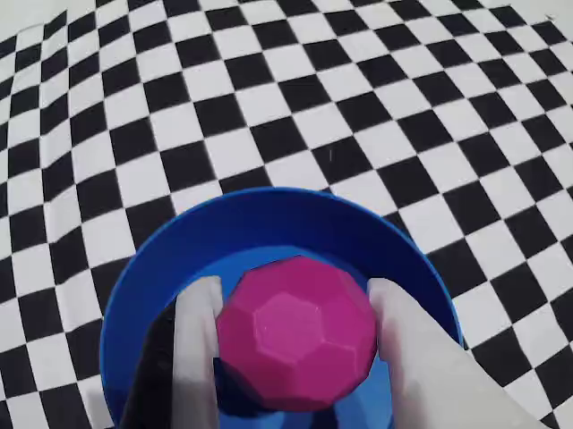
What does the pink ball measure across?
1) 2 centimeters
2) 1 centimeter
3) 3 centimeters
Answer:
3
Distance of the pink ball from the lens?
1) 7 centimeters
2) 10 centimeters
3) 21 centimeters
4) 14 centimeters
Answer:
2
